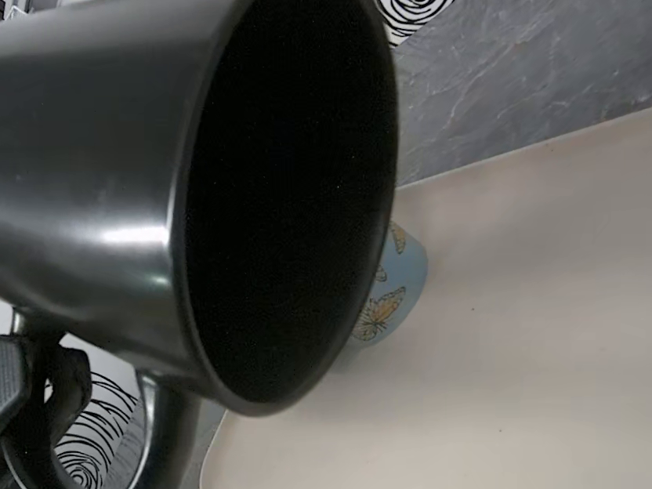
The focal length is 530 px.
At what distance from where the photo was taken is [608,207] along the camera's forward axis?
307 mm

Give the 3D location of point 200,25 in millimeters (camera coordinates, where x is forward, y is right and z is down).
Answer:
(90, -22, -34)

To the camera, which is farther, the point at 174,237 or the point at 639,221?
the point at 639,221

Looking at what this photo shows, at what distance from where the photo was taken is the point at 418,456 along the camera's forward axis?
0.980ft

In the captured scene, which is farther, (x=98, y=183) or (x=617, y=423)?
(x=617, y=423)

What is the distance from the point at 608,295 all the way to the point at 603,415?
0.055 m

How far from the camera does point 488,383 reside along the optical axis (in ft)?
0.971

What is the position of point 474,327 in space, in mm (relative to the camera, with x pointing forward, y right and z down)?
(323, 77, 46)

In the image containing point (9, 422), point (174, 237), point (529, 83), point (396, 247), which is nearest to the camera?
point (174, 237)

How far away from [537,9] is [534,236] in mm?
202

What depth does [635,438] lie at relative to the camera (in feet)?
0.768

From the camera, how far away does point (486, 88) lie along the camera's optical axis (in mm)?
455

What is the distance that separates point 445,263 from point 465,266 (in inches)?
0.66

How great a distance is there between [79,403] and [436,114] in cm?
40.8

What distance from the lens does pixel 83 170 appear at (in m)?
0.092

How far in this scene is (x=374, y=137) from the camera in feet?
0.450

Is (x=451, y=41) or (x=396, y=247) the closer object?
(x=396, y=247)

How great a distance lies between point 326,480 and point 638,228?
0.673ft

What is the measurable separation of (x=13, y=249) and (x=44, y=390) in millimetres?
45

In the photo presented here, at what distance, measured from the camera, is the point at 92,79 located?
0.095 meters

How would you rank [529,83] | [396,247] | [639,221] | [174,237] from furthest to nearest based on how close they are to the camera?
[529,83], [396,247], [639,221], [174,237]

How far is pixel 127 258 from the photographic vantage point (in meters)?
0.088

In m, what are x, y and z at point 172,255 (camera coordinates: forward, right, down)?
(0.083, -0.025, 0.002)
